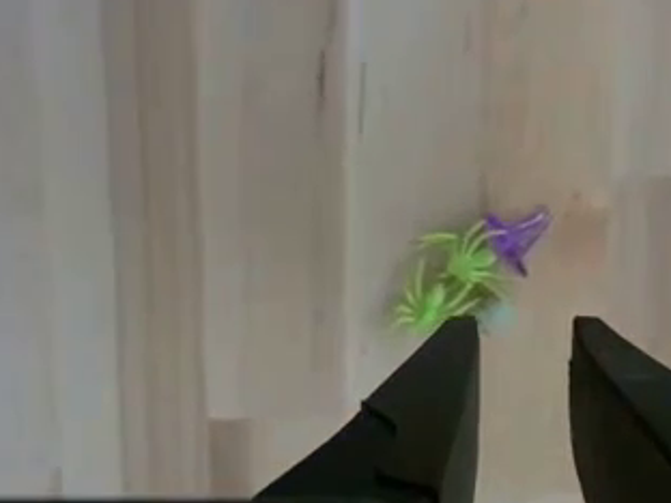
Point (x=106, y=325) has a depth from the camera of 0.232 meters.
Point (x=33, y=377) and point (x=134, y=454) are 0.038 meters apart.
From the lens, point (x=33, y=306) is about 0.230 meters away.
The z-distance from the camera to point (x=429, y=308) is 0.224 meters.
